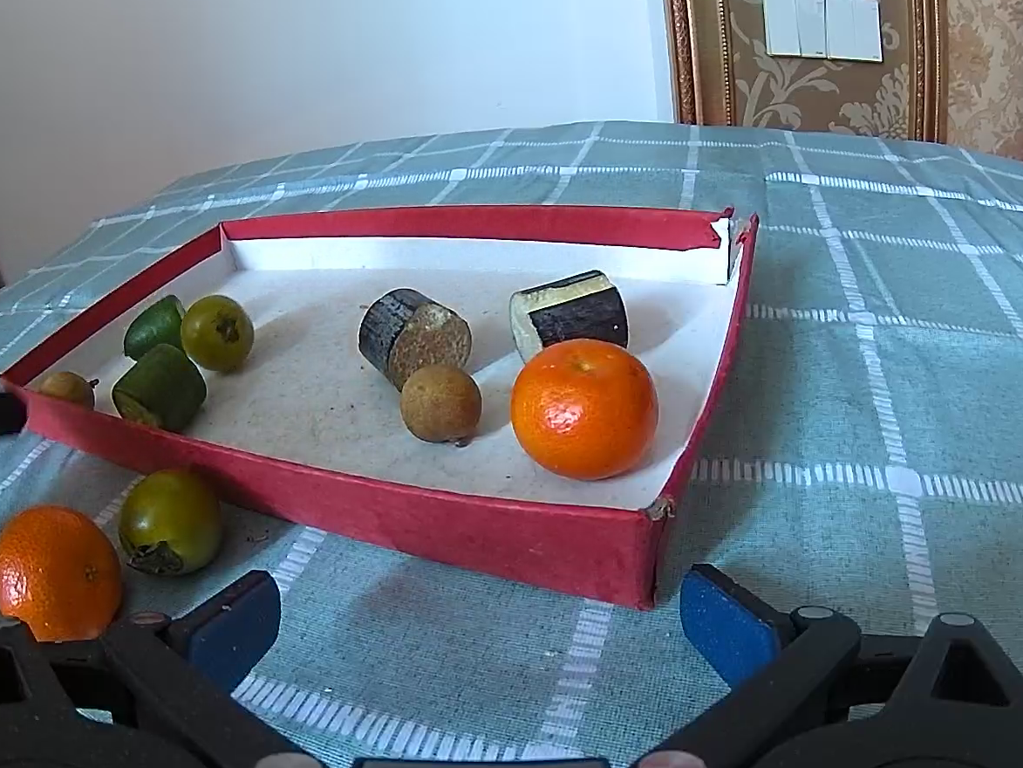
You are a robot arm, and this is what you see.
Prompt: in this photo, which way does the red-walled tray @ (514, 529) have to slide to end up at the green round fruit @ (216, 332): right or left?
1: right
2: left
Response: 2

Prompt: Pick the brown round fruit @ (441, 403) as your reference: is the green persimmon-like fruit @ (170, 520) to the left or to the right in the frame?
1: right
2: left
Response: 2

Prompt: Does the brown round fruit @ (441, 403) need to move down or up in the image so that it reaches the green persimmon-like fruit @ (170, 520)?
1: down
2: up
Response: 1

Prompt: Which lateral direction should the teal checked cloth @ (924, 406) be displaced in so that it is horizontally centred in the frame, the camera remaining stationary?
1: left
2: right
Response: 1

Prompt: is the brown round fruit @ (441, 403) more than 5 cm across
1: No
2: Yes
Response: 1

